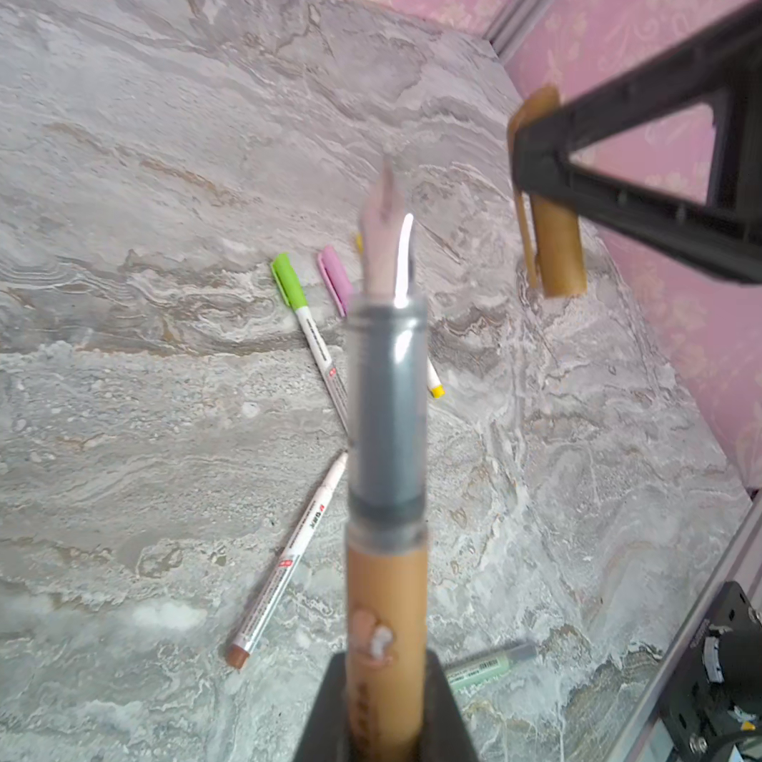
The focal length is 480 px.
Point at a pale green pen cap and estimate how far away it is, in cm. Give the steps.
Pixel: (290, 287)
Edges: (276, 256), (299, 307)
Apparent size = √((299 - 276)² + (307 - 256)²) = 56 px
Real size ≈ 3.8 cm
Depth = focal length × real size / apparent size = 480 × 3.8 / 56 = 32.6 cm
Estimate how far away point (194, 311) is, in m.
0.303
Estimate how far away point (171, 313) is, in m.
0.295
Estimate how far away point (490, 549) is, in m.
0.358
